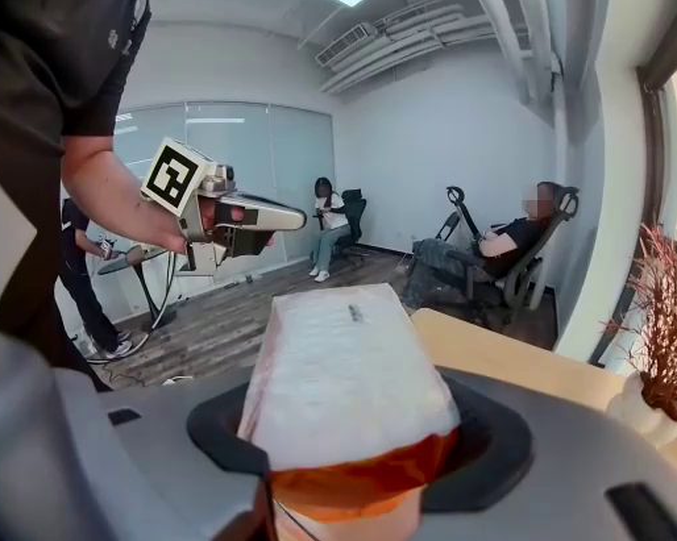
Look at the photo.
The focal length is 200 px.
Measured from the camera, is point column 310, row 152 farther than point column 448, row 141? Yes
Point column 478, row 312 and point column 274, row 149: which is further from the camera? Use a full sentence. Of the two, point column 478, row 312 and point column 274, row 149, the farther is point column 274, row 149.
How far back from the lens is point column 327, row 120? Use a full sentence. Point column 327, row 120 is at a depth of 2.82 meters.
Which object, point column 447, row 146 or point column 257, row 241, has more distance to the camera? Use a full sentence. For point column 447, row 146 versus point column 257, row 241, the deeper object is point column 447, row 146.
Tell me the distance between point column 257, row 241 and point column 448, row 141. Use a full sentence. Going straight from point column 257, row 241 to point column 448, row 141 covers 2.55 meters.
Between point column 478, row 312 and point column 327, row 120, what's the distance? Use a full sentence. A string stretched from point column 478, row 312 to point column 327, row 120 would measure 3.43 meters.
